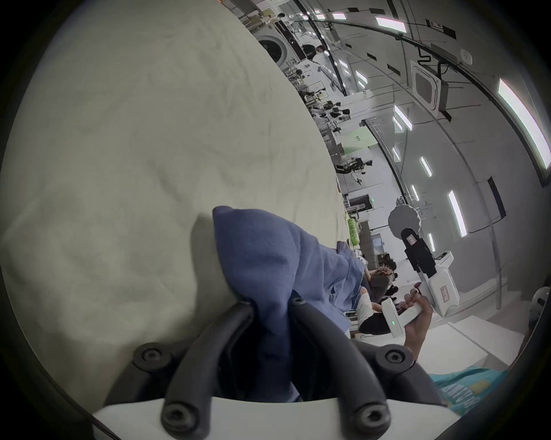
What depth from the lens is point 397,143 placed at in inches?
300.31

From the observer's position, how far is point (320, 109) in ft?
15.838

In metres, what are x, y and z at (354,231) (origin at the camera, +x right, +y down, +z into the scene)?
(0.444, 0.062, 0.849)

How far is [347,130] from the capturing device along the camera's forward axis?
6.387 metres

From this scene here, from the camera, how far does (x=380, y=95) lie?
15.132 ft

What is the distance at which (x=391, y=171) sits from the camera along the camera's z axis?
818.0cm

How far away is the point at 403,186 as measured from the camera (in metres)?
7.768

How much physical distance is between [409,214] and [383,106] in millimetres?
5655

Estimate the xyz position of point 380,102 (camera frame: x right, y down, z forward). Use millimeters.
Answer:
(4586, -5177, 4859)

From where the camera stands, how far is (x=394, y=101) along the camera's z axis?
4.642m

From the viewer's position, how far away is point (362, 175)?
436.0 cm

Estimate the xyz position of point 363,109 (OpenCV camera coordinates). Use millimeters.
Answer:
(3832, -4863, 5363)

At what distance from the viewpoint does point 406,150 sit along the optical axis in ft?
23.175

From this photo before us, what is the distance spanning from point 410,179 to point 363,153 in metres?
6.266

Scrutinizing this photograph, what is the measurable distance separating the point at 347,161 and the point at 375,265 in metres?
3.038
